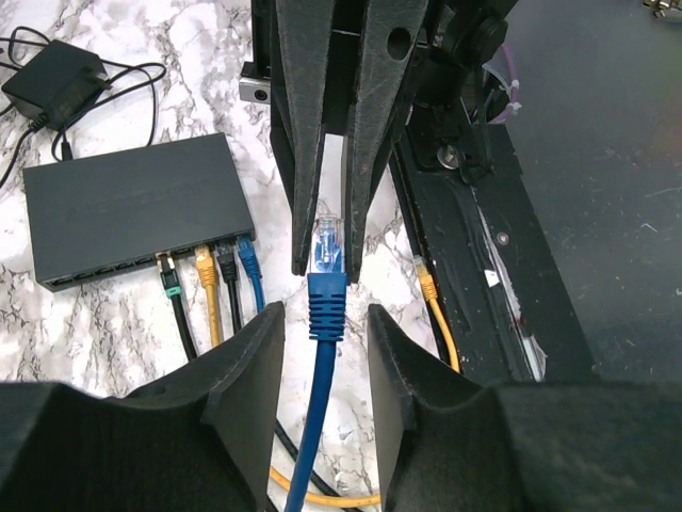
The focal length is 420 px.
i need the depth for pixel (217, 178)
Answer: Depth: 34.9 cm.
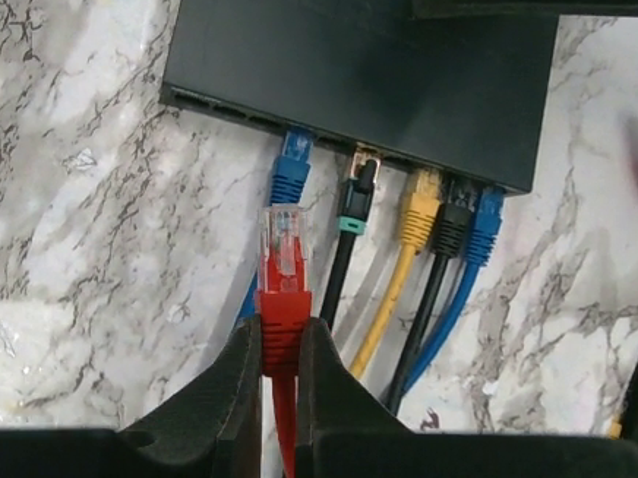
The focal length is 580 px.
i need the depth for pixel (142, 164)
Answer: Depth: 22.4 cm.
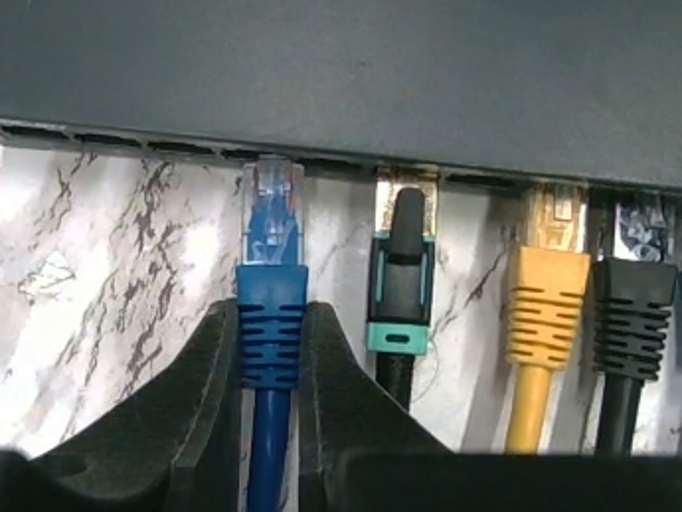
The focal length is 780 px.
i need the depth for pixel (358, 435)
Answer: Depth: 8.5 cm.
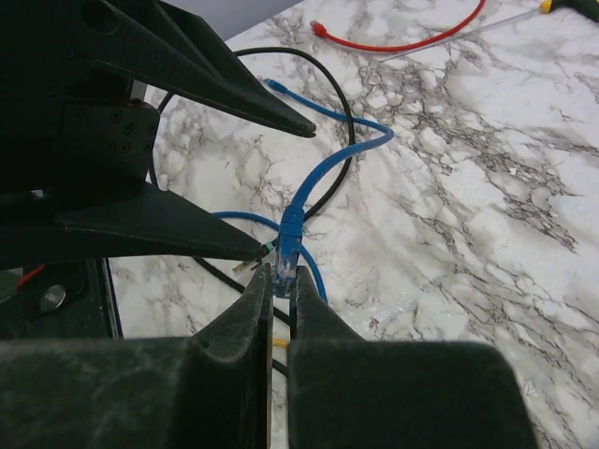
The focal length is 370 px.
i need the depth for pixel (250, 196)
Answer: Depth: 40.3 cm.
